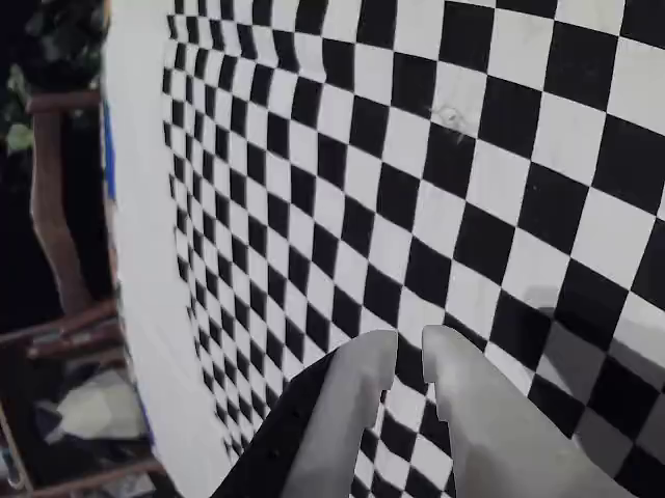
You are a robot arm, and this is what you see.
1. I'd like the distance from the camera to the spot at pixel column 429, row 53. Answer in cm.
16.7 centimeters
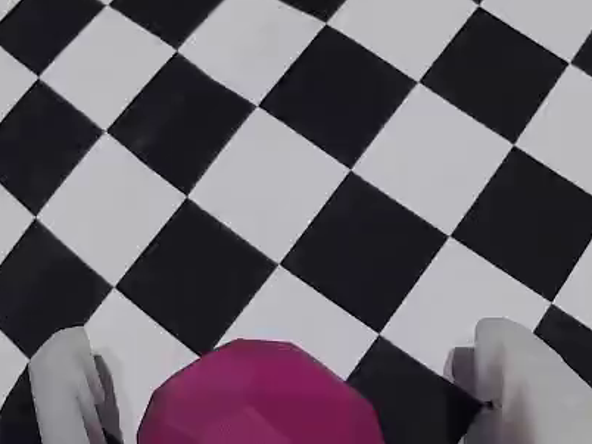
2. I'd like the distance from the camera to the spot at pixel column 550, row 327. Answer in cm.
12.3 centimeters
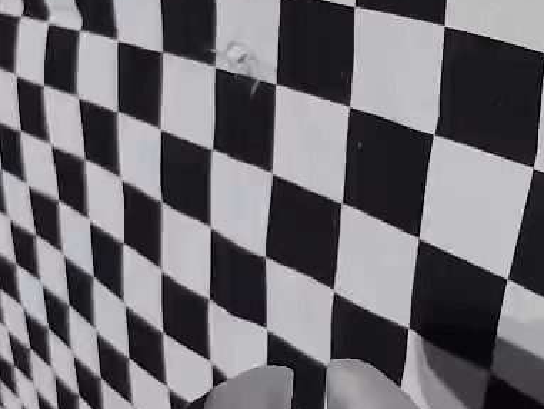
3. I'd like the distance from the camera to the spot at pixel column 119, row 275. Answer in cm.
23.1 centimeters
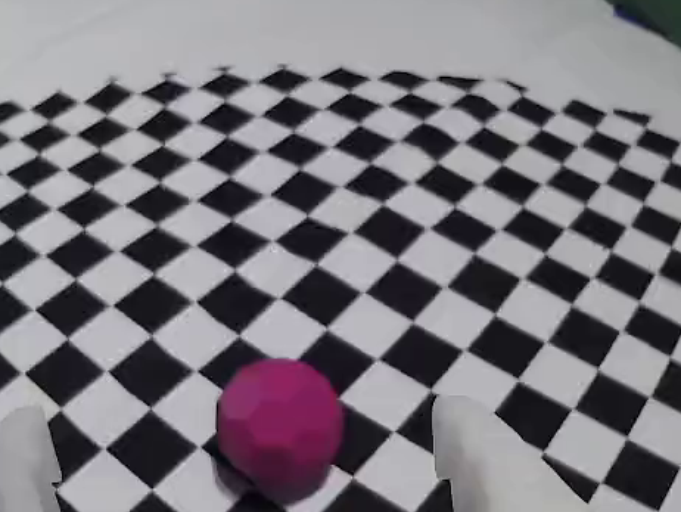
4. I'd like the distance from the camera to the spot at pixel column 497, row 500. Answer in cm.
8.8 centimeters
